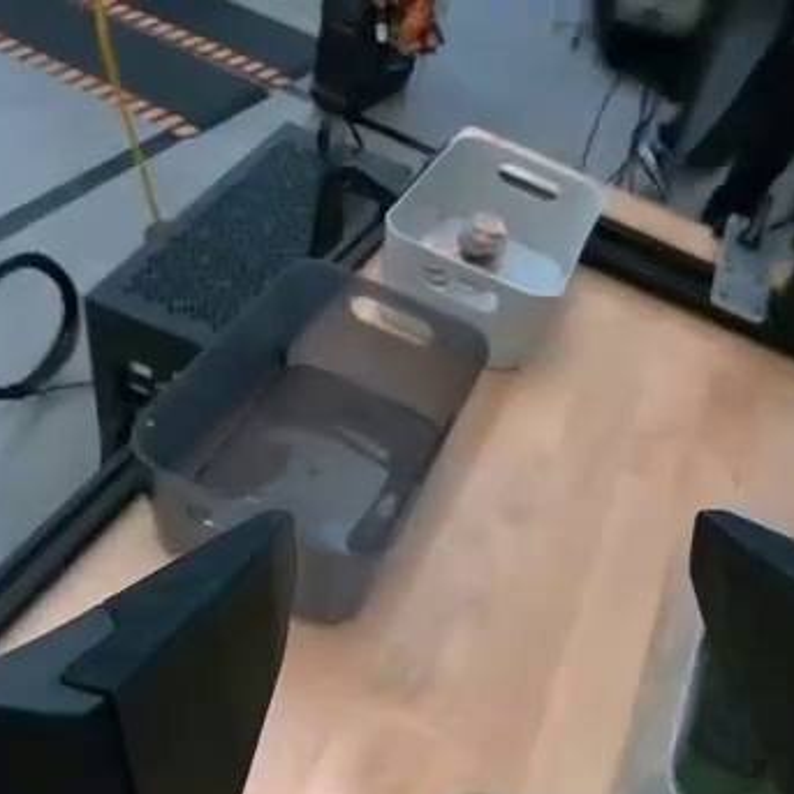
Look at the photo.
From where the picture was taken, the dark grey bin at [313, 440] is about 48.3 cm away.
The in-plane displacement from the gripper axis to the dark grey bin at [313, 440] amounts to 8.1 cm to the left and 11.9 cm down.
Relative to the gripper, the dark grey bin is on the left.
